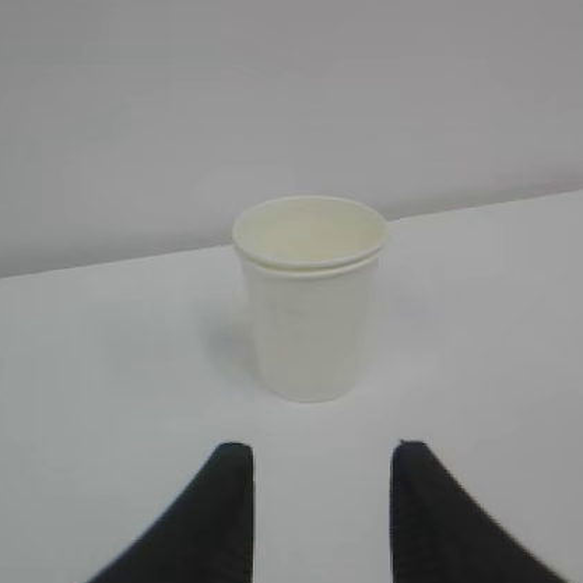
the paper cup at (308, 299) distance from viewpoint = 12.0 inches
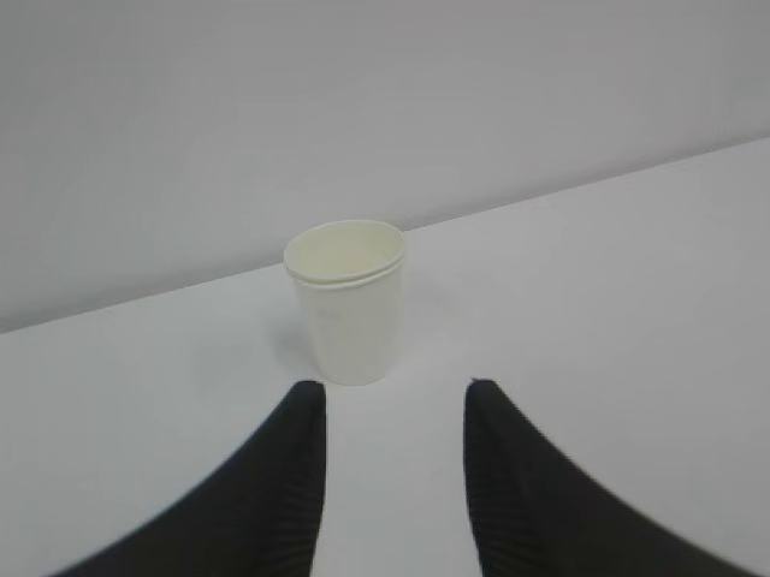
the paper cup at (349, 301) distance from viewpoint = 13.0 inches
